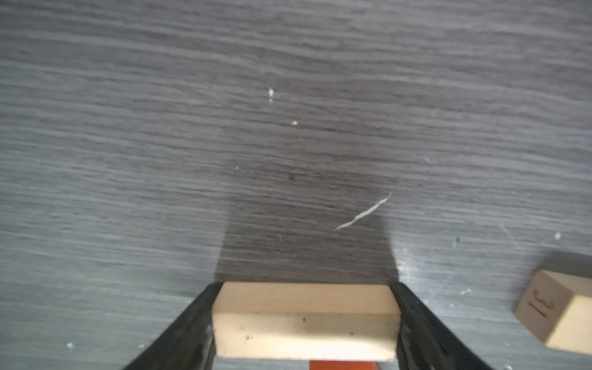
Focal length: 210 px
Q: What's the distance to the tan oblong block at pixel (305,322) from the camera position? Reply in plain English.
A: Roughly 3.2 inches.
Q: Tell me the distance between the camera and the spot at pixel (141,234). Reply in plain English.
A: Close to 3.6 inches.
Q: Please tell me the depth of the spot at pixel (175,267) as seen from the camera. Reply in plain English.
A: I'd say 3.8 inches.
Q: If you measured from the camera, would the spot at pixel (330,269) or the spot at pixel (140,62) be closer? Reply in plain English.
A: The spot at pixel (140,62) is closer.
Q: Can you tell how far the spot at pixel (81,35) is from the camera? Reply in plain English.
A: Roughly 2.8 inches.
